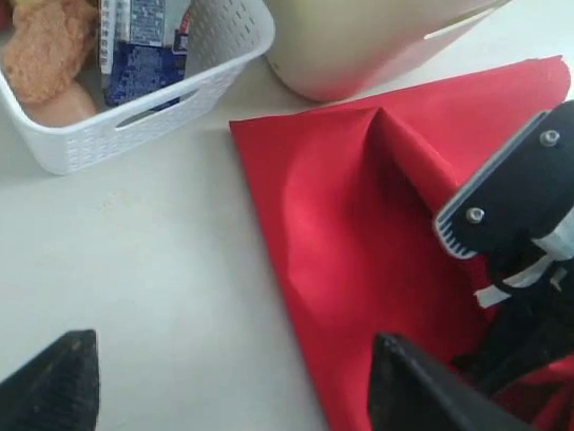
**Question:** From the tips of the fingers, how far forward along the approach axis is the red cloth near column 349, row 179 in cm?
**Answer:** 25.5

**Question:** In the gripper's frame, what is the left/right and up/down move toward the white basket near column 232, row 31 in cm? Positive means right and down.
**Answer:** (-0.3, -7.4)

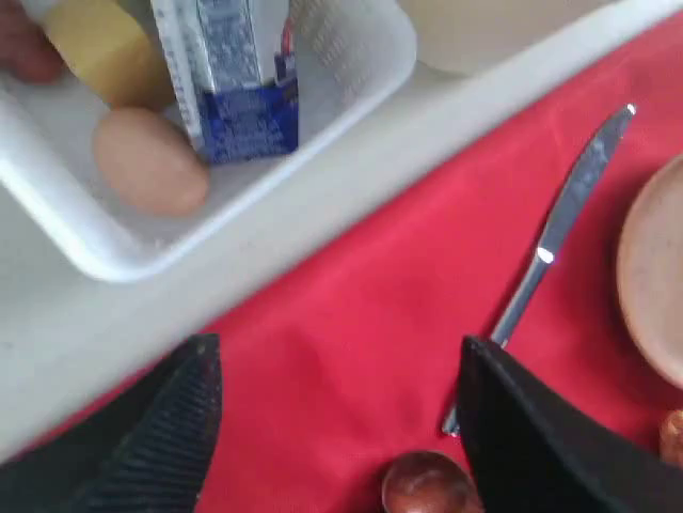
**Question:** From the tips of the fingers, how far forward along the approach axis is the white basket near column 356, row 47 in cm?
**Answer:** 13.8

**Question:** In the gripper's frame, what is the left/right and up/down move toward the white basket in cm? Positive means right and down.
**Answer:** (+0.6, -6.7)

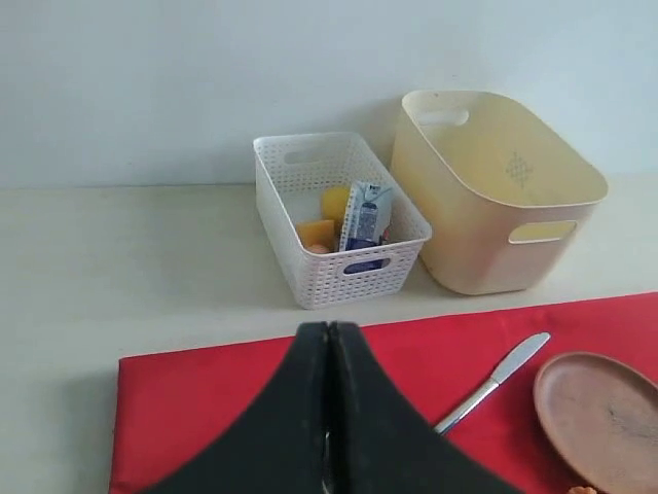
**Question:** From the tips of the fingers, how far forward along the approach axis is the cloth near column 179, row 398 in cm?
**Answer:** 24.2

**Question:** In the gripper's frame, what is the left/right and up/down move toward the cloth in cm? Positive means right and down.
**Answer:** (-12.4, +21.0)

